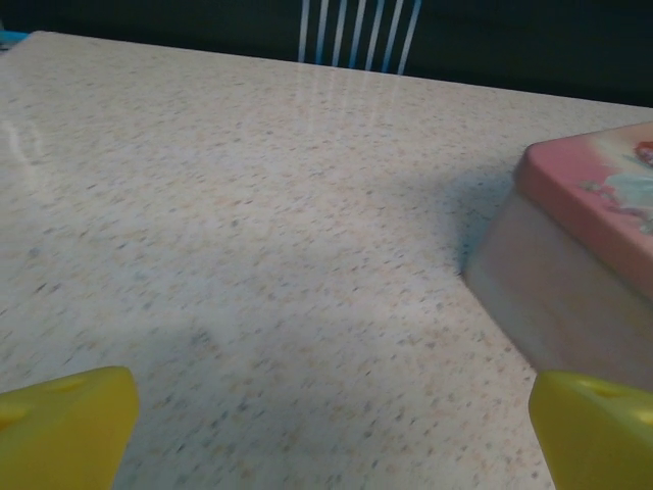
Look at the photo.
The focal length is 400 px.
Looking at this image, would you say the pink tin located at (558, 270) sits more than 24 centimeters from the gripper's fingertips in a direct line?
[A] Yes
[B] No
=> B
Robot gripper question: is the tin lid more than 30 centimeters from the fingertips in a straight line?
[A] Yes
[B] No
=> B
